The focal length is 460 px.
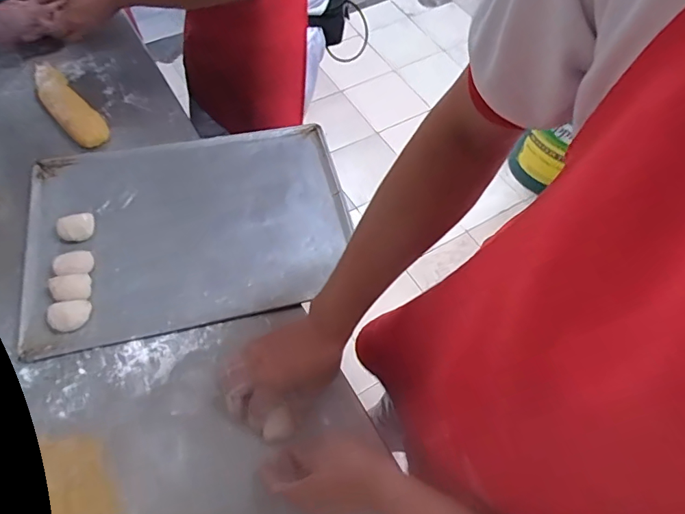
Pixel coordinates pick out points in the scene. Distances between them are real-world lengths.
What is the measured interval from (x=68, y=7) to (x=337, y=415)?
82.4 cm

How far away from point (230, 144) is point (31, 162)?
31.2cm

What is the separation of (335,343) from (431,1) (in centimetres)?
256.5

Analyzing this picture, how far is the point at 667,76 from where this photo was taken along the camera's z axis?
188 mm

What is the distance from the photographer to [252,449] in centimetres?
55.1

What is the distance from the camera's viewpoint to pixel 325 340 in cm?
50.4

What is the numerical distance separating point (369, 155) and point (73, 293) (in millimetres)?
1479

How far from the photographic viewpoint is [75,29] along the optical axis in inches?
32.72

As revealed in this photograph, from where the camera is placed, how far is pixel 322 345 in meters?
0.504

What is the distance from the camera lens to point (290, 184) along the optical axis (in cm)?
74.8

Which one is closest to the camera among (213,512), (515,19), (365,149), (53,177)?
(515,19)

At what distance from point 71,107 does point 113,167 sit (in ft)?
0.500

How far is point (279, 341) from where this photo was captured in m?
0.514

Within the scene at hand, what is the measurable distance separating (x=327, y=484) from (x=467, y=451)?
153 millimetres

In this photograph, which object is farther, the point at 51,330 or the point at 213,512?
the point at 51,330

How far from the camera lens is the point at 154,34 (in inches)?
92.31

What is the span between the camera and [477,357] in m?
0.333

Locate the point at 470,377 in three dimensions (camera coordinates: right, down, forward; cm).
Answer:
(9.5, 8.9, 34.4)

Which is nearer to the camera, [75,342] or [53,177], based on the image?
[75,342]

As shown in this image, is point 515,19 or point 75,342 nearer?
point 515,19

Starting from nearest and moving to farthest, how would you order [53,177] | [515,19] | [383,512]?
[515,19], [383,512], [53,177]

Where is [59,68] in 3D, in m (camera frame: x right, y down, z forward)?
(-0.544, -0.362, 0.887)

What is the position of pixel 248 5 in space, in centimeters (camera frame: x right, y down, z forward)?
(-16.3, -43.8, 80.5)
